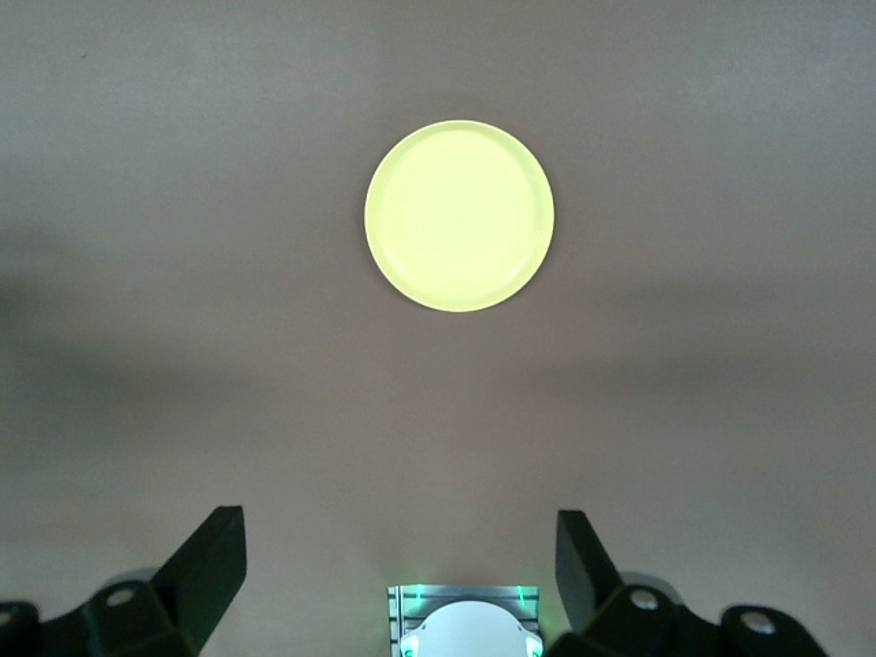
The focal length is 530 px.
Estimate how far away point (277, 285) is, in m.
0.555
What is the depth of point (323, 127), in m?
0.509
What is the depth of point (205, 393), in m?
0.591
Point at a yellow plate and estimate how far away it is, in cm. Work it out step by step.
Position in the image: (460, 201)
Edge pixels: (459, 121), (459, 311)
Size in the image = 311 - 121 = 190 px
Physical size ≈ 18.5 cm
Depth = focal length · physical size / size in the image = 530 · 18.5 / 190 = 51.6 cm
